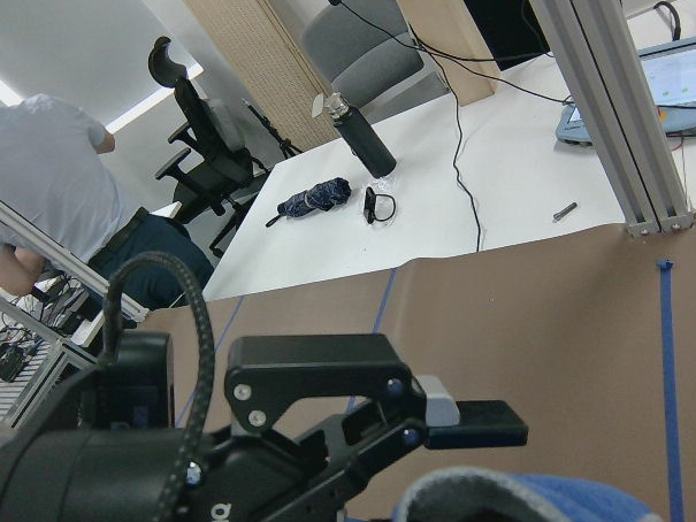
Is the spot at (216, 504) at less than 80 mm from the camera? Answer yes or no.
no
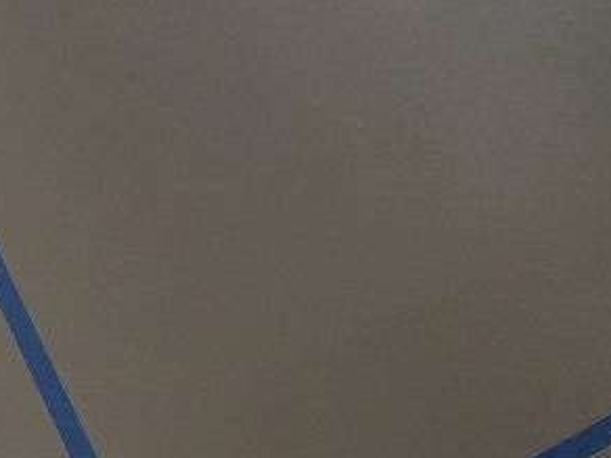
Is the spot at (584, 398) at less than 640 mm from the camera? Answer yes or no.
yes
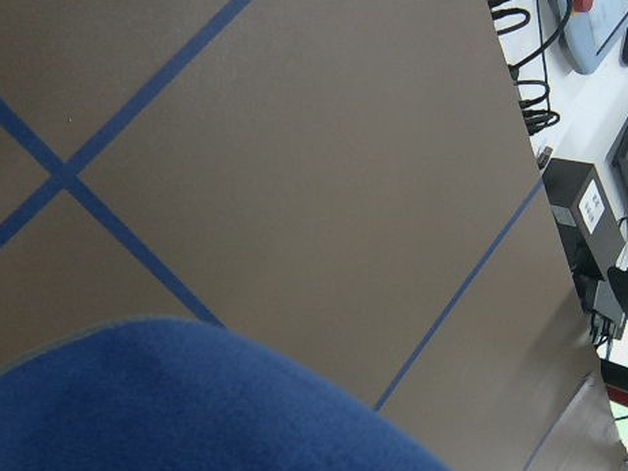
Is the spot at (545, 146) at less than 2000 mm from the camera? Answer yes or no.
yes
